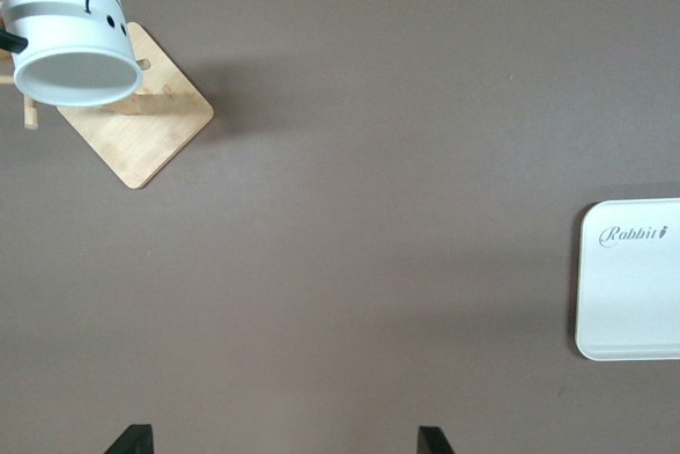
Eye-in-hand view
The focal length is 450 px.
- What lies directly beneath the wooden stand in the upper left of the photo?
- The wooden stand rests on a plain, brownish-grey surface.
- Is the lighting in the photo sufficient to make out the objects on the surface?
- Yes, the lighting is soft and adequate, and the objects are clearly visible with gentle shadows.
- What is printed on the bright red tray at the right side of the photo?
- The tray-like object at the right is white rather than red, and it bears the word "Rabbit".
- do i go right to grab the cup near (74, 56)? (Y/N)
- N
